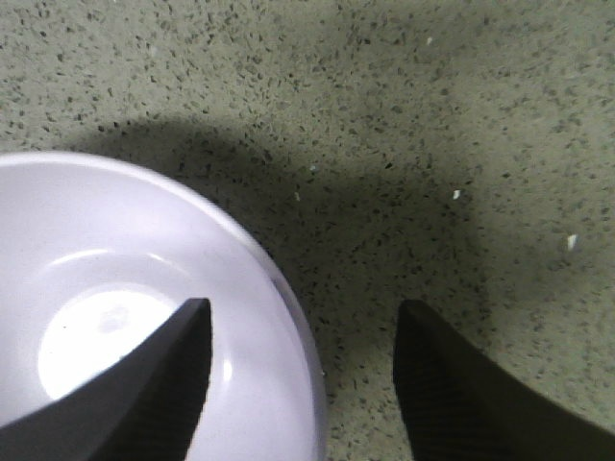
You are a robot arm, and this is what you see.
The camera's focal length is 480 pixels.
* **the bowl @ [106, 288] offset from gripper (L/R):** 0.068 m to the left
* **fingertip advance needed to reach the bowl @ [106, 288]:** 0.043 m
